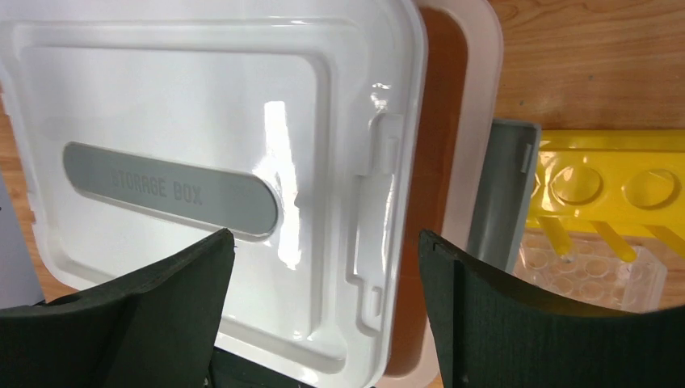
Depth reading at the point at (255, 286) (inches)?
7.8 in
Quick one: depth of the point at (32, 73) (inches)?
8.6 in
Given the point at (199, 59) and the point at (529, 79), return the one closer to the camera.
The point at (199, 59)
Guess how far the point at (143, 54) is from the lens. I need it in inches.
7.2 in
Please report the distance between the lens and the point at (54, 239). I need it in inches.
10.3 in
